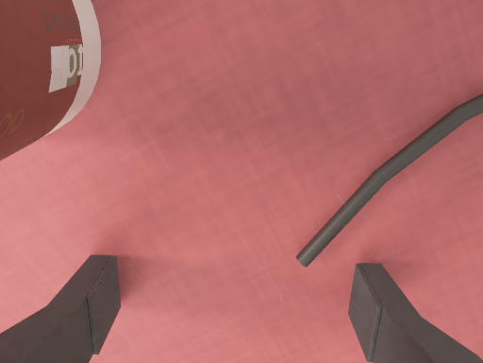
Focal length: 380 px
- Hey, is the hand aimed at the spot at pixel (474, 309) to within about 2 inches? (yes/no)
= No.
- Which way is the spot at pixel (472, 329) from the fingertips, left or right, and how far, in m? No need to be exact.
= 0.10 to the right
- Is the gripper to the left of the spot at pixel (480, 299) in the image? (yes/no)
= Yes.
